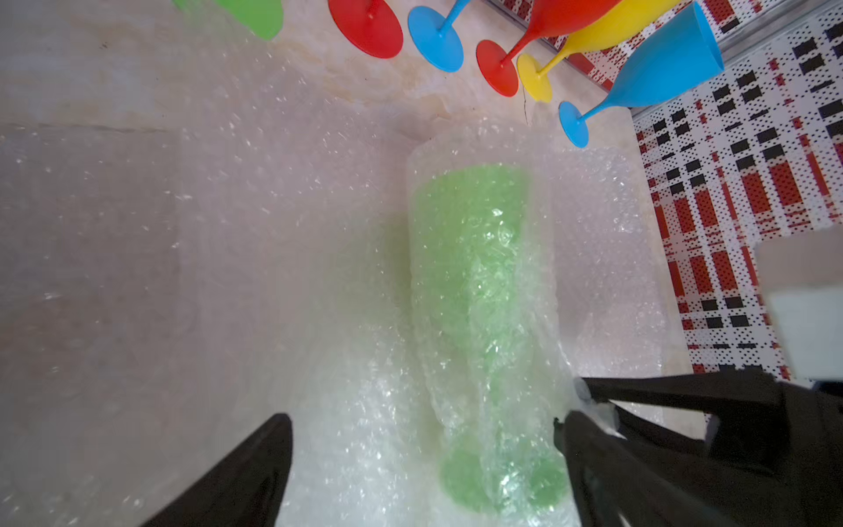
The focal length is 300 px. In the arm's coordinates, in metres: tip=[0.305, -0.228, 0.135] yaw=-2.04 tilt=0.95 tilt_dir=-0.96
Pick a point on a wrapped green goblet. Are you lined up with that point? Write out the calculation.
Wrapped green goblet: pixel (474, 273)
Going straight down, the gripper lands at: (325, 399)
Offset right in the picture ≈ 0.049 m
Offset up in the picture ≈ 0.063 m
Picture right, in the arm's axes = (cos(yaw), sin(yaw)) = (cos(-2.04), sin(-2.04)) = (-0.452, -0.892)
Picture up, in the arm's axes = (-sin(yaw), cos(yaw)) = (0.892, -0.452)
Move = offset right × picture right + offset up × picture up = 0.049 × (-0.452, -0.892) + 0.063 × (0.892, -0.452) = (0.034, -0.072) m
Target = tip + move = (0.305, -0.228) + (0.034, -0.072) = (0.339, -0.300) m
Distance to move = √(0.034² + (-0.072)²) = 0.080 m
Lined up (within 0.02 m)? 0.080 ≥ 0.02, so no
